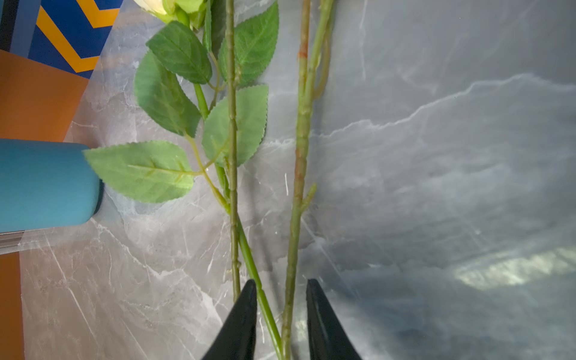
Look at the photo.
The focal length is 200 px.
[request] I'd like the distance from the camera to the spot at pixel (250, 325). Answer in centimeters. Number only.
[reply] 7.6
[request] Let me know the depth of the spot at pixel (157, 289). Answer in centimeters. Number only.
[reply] 18.4
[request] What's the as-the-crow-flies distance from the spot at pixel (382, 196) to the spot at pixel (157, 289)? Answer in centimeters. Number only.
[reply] 20.4
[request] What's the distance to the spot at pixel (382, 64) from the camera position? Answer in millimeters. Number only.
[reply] 92
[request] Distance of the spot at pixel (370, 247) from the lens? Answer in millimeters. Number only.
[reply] 92
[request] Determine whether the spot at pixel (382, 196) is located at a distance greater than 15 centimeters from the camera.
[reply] no
